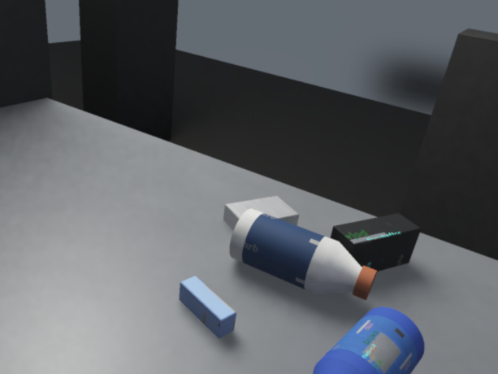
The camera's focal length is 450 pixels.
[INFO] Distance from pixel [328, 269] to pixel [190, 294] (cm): 12.9 centimetres
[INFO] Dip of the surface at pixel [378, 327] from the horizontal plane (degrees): 11°
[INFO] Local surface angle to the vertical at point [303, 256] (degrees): 38°
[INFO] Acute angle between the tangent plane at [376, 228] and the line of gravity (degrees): 90°
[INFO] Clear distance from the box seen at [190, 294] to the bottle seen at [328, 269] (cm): 5.4 centimetres
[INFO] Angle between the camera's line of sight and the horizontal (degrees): 27°
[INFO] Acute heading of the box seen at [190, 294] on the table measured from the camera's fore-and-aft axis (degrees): 46°
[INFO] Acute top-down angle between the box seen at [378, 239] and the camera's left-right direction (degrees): 28°
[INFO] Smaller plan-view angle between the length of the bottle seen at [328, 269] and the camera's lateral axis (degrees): 28°
